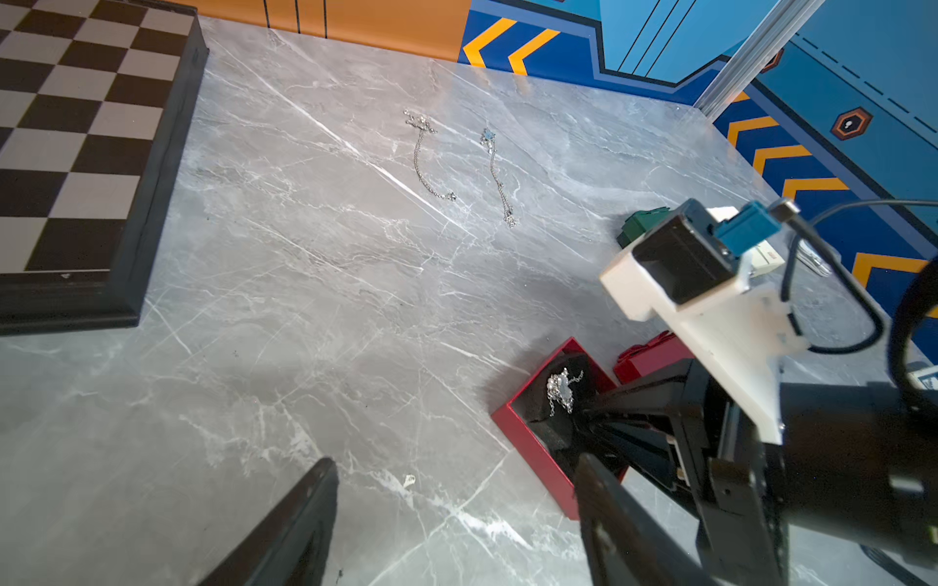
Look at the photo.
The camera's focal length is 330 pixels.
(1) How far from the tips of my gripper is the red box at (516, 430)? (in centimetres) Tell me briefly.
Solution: Estimated at 14.0cm.
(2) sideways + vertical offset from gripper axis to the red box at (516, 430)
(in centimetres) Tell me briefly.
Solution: The gripper should go 3.9cm to the right and 9.4cm down.
